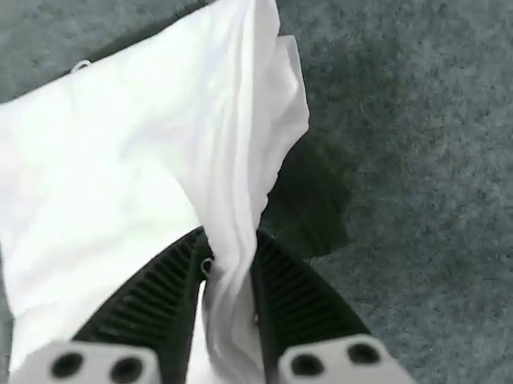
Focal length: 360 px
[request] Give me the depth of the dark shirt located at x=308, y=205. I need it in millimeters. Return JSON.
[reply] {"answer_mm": 212}
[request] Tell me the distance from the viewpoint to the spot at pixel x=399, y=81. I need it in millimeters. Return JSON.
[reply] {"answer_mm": 204}
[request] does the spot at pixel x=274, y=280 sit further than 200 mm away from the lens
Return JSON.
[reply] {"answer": false}
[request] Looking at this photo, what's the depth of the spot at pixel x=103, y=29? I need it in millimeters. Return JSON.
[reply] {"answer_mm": 209}
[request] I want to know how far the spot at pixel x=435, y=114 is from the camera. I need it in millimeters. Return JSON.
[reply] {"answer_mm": 204}
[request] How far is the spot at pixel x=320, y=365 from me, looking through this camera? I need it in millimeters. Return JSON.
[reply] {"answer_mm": 75}
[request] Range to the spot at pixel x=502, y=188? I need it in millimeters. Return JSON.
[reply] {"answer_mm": 205}
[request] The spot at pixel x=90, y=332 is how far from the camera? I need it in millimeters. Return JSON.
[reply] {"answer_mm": 82}
